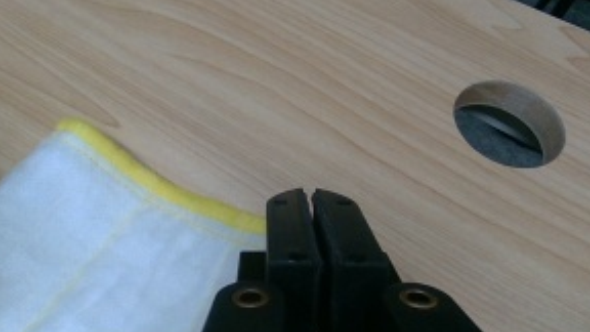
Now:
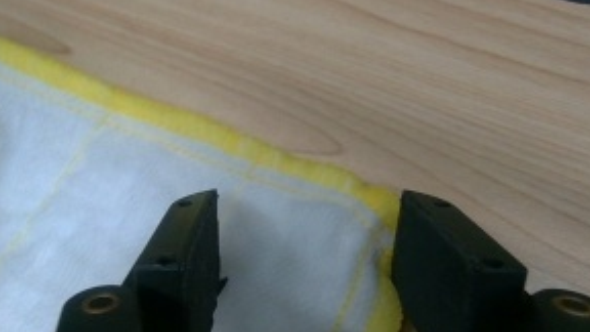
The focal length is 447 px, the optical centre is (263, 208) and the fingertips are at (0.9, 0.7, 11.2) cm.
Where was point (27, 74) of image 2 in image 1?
[101, 156]
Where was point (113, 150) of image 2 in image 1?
[152, 224]
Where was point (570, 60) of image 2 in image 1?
[483, 204]
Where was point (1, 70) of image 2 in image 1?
[81, 146]
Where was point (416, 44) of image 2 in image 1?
[380, 171]
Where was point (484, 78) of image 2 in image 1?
[423, 207]
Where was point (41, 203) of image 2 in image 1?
[92, 255]
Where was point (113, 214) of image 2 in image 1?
[144, 272]
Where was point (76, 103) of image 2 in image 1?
[131, 184]
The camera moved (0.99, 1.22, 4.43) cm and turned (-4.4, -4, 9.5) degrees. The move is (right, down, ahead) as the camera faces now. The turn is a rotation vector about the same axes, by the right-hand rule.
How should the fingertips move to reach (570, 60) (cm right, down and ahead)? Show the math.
In image 1: (483, 204)
Lens distortion: small
Without the rotation = (483, 204) rotated by (4.4, 4, -9.5) degrees = (518, 128)
Parallax in y = 128 - 60 = 68 px
Pixels from centre = 128 - 208 = -80 px
Depth = (focal length · move down - pixels from centre · move ahead) / parallax = (447 · 1.22 - (-80) · 4.43) / 68 = (545.34 - (-354.4)) / 68 = 899.74 / 68 = 13.2 cm
Right of the camera = (x - centre x) · depth / focal length = (570 - 263) · 13.2 / 447 = 9.1 cm
Down from the camera = (y - centre y) · depth / focal length = (60 - 208) · 13.2 / 447 = -4.4 cm
Offset = (right, down, depth) - fingertips = (9.1, -4.4, 13.2) - (0.9, 0.7, 11.2) = (8.2, -5.1, 2.0) cm
Between the fingers? no
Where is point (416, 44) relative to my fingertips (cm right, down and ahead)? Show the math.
In image 1: (380, 171)
Lens distortion: small
Without the rotation = (380, 171) rotated by (4.4, 4, -9.5) degrees = (404, 113)
Parallax in y = 113 - 44 = 69 px
Pixels from centre = 113 - 208 = -95 px
Depth = (focal length · move down - pixels from centre · move ahead) / parallax = (447 · 1.22 - (-95) · 4.43) / 69 = (545.34 - (-420.85)) / 69 = 966.19 / 69 = 14.0 cm
Right of the camera = (x - centre x) · depth / focal length = (416 - 263) · 14.0 / 447 = 4.8 cm
Down from the camera = (y - centre y) · depth / focal length = (44 - 208) · 14.0 / 447 = -5.1 cm
Offset = (right, down, depth) - fingertips = (4.8, -5.1, 14.0) - (0.9, 0.7, 11.2) = (3.9, -5.8, 2.8) cm
Between the fingers? no
